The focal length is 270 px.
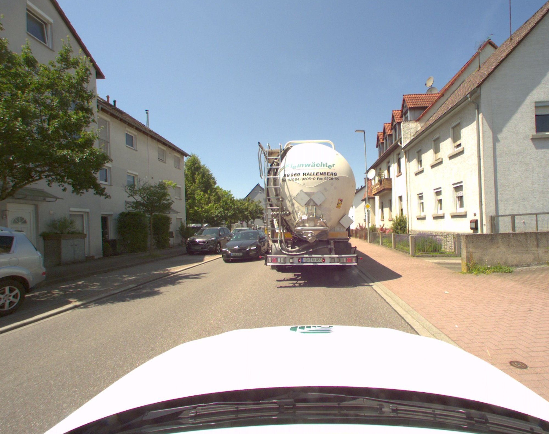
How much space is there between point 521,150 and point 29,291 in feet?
52.6

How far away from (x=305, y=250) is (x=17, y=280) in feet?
19.7

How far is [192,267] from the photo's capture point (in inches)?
464

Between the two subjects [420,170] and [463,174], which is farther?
[420,170]

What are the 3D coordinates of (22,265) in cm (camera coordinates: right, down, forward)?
(-500, 98, 604)

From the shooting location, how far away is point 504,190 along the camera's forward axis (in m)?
9.78

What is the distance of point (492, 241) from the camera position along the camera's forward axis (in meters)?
6.58

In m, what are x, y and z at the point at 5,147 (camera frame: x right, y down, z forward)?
(-6.36, -1.63, 7.32)

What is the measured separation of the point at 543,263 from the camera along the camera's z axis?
6304mm

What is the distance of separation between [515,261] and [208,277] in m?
9.01

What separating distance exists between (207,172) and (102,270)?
38.0m

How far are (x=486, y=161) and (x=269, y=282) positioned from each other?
400 inches

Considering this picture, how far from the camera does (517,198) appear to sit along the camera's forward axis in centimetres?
968

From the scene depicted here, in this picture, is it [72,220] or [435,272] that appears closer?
[435,272]

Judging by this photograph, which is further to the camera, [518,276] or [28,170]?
[28,170]

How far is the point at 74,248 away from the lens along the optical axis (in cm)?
1290

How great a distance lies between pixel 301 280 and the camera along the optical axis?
6598mm

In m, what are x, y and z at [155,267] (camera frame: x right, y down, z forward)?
(-4.88, 2.10, 11.90)

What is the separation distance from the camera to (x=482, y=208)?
32.9 feet

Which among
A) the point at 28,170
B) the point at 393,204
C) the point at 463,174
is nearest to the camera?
the point at 28,170

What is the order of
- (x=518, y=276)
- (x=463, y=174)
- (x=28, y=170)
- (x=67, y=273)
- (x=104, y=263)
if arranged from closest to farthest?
(x=518, y=276) < (x=28, y=170) < (x=67, y=273) < (x=463, y=174) < (x=104, y=263)

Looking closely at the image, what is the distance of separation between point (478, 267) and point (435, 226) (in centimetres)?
878

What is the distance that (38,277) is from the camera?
20.9ft
